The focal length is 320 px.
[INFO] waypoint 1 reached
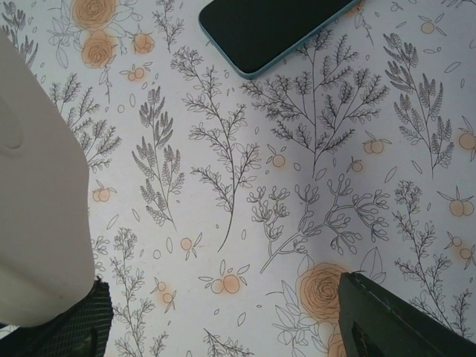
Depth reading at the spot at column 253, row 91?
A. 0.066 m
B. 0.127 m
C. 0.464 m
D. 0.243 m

D

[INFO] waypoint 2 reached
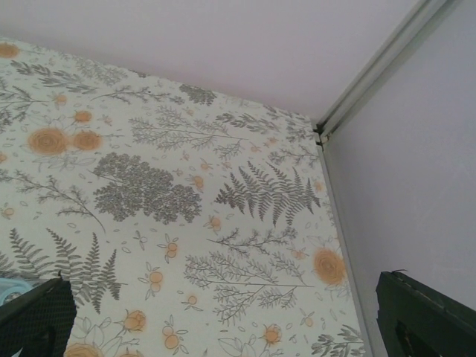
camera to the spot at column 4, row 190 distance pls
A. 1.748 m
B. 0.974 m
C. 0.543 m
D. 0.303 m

D

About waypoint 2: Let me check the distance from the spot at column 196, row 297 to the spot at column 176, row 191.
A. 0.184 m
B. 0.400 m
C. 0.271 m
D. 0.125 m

D

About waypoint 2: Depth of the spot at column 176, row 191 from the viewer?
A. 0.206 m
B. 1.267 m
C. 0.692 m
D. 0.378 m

D

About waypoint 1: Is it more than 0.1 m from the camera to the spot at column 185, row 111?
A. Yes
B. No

A

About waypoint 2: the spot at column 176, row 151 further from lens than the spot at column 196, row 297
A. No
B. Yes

B

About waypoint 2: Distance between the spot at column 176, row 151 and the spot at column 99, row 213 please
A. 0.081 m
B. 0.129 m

B

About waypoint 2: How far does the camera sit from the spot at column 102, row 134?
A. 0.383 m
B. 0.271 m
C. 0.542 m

A

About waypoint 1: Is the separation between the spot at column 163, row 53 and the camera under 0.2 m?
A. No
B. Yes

A

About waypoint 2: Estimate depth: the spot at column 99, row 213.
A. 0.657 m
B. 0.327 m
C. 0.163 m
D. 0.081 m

B

